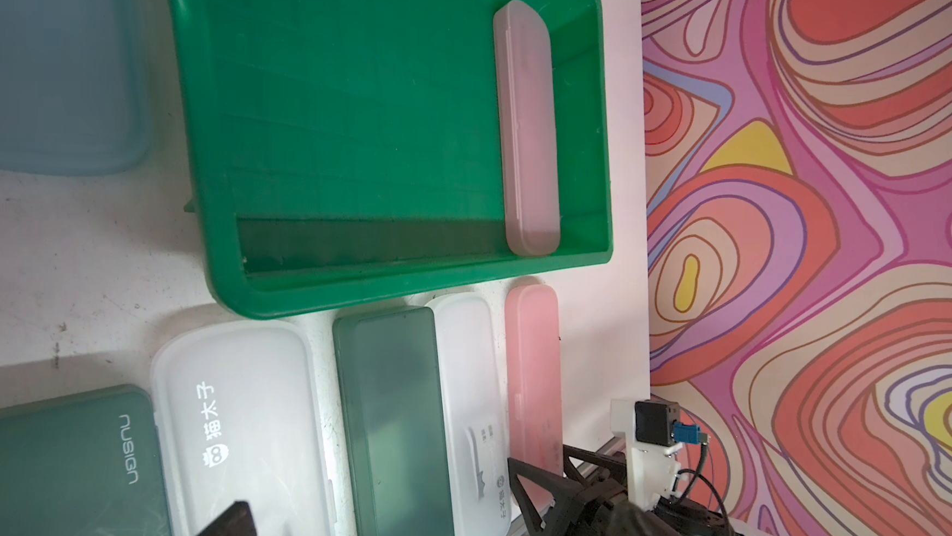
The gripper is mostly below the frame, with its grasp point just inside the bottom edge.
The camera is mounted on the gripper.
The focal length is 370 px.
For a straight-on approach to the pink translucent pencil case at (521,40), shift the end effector 84 millimetres right and 147 millimetres up.
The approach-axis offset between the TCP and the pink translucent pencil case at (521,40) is 343 millimetres.
